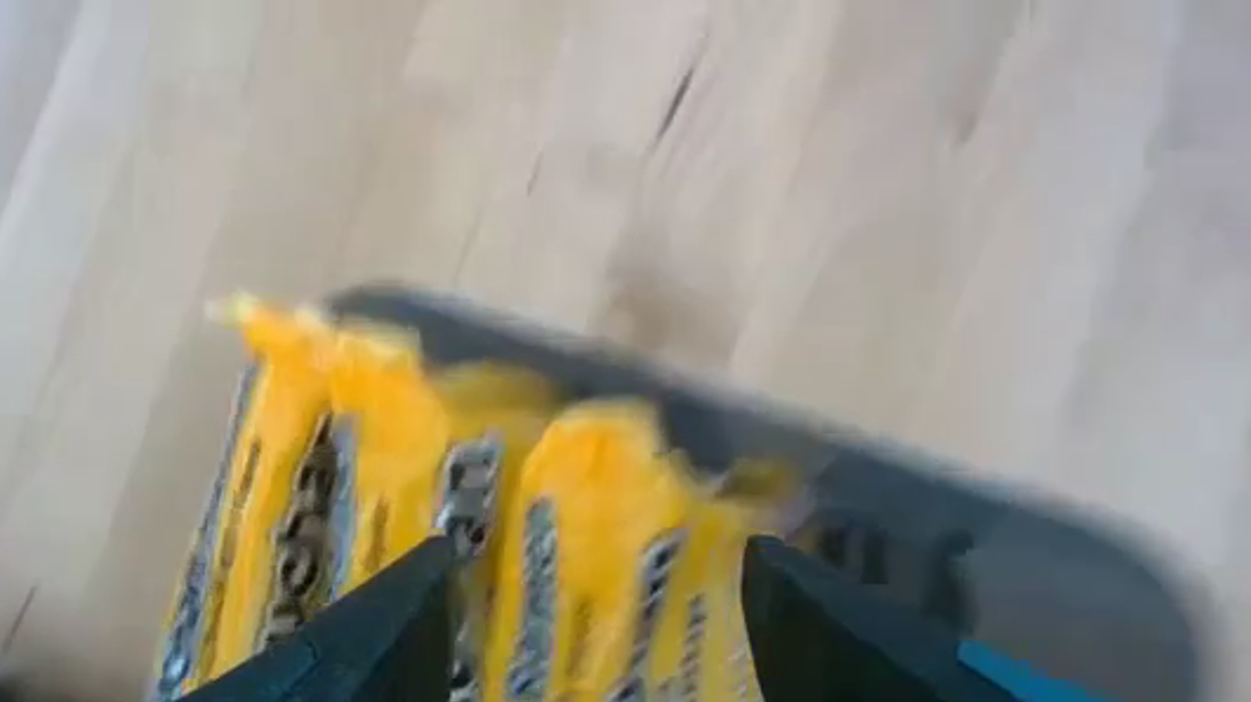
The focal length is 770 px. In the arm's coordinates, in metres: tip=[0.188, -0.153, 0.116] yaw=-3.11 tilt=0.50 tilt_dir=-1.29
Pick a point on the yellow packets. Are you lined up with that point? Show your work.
Yellow packets: pixel (590, 599)
Spot straight below the gripper: (606, 558)
Error right in the image ≈ -0.003 m
Error up in the image ≈ -0.007 m
Image right, in the arm's axes = (cos(yaw), sin(yaw)) = (cos(-3.11), sin(-3.11)) = (-1.000, -0.032)
Image up, in the arm's axes = (-sin(yaw), cos(yaw)) = (0.032, -1.000)
Move = error right × image right + error up × image up = -0.003 × (-1.000, -0.032) + (-0.007) × (0.032, -1.000) = (0.003, 0.007) m
Goal = tip + move = (0.188, -0.153) + (0.003, 0.007) = (0.191, -0.146) m
Distance to move = √(0.003² + 0.007²) = 0.008 m
Lined up (within 0.02 m)? 0.008 < 0.02, so yes
